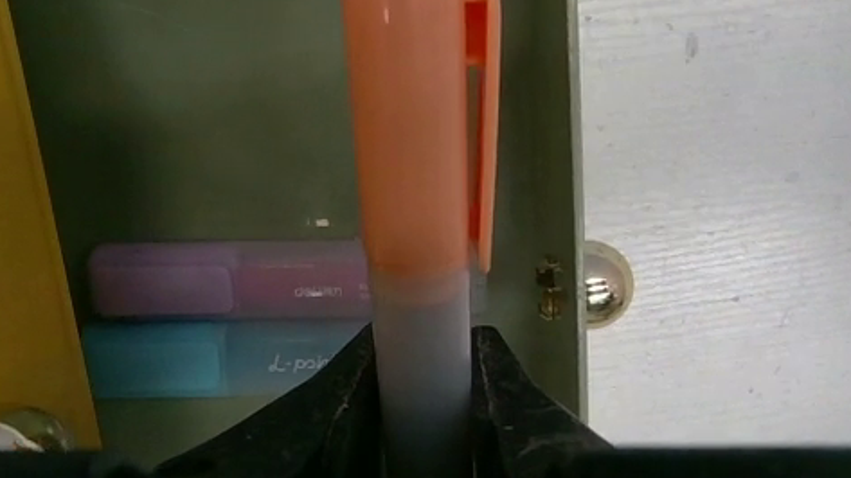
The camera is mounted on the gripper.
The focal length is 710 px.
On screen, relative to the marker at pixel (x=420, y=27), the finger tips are lower.
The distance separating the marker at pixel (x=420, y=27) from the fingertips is 7.8 centimeters.
